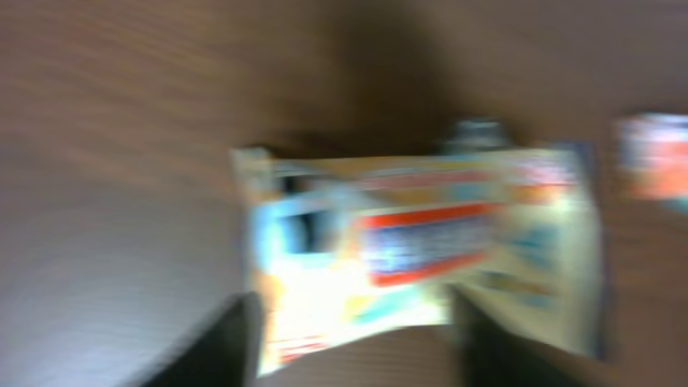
pixel (519, 84) depth	31 centimeters
which nearer pixel (318, 353) vs pixel (75, 91)	pixel (75, 91)
sensor-to-pixel (28, 263) distance	19 centimeters
distance from camera to pixel (127, 75)	21 centimeters
pixel (424, 366) depth estimate	26 centimeters
